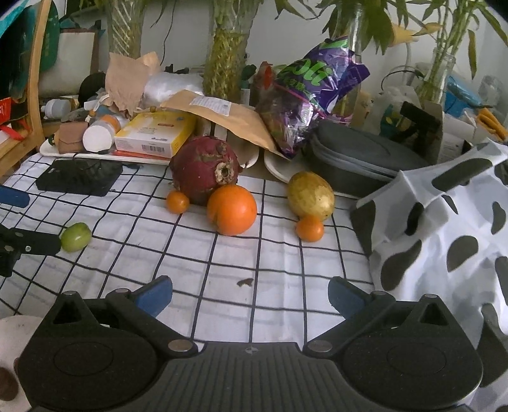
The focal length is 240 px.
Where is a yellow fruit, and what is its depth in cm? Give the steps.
Pixel: (309, 193)
Endpoints: (287, 191), (334, 199)
Apparent size = √((334 − 287)² + (199 − 191)²) = 48 px
Real size ≈ 5.6 cm
Depth = focal length × real size ÷ apparent size = 240 × 5.6 ÷ 48 = 28.0 cm
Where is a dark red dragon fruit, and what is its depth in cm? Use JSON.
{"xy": [205, 163], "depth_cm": 23.4}
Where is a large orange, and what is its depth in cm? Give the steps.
Pixel: (231, 209)
Endpoints: (216, 189), (247, 229)
Apparent size = √((247 − 216)² + (229 − 189)²) = 51 px
Real size ≈ 5.0 cm
Depth = focal length × real size ÷ apparent size = 240 × 5.0 ÷ 51 = 23.5 cm
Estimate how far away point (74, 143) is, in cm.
30.0
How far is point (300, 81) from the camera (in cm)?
30.2
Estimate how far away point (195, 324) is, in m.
0.180
